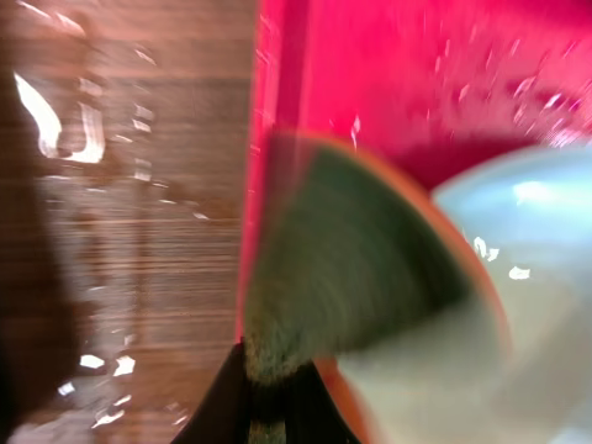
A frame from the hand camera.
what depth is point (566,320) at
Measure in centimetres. 15.6
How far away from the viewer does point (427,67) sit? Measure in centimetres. 12.6
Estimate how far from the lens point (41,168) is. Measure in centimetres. 11.8
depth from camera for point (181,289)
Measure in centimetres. 13.4
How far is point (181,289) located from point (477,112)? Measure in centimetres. 11.3
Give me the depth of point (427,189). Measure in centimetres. 13.5
